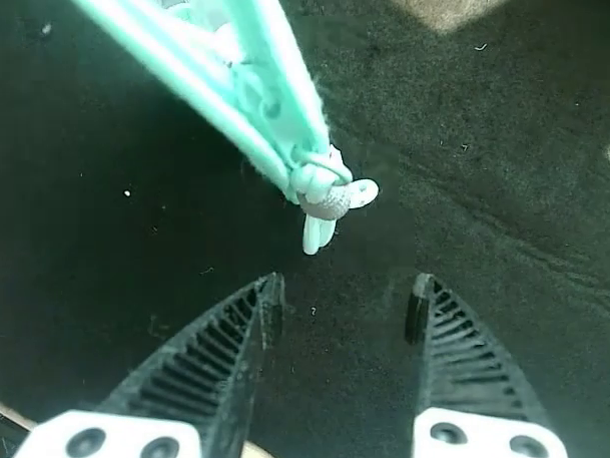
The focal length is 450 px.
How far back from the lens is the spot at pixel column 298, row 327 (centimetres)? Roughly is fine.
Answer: Somewhere near 30 centimetres.
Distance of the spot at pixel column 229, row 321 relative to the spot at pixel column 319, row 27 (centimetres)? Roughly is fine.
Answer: I get 25 centimetres.
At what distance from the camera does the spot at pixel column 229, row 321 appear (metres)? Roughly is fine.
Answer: That's 0.11 metres.
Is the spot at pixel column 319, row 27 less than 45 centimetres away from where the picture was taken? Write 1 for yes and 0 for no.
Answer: 1
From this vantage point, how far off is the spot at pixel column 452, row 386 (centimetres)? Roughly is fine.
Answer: Roughly 9 centimetres from the viewpoint.
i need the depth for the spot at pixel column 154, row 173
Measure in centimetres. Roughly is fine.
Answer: 29 centimetres.
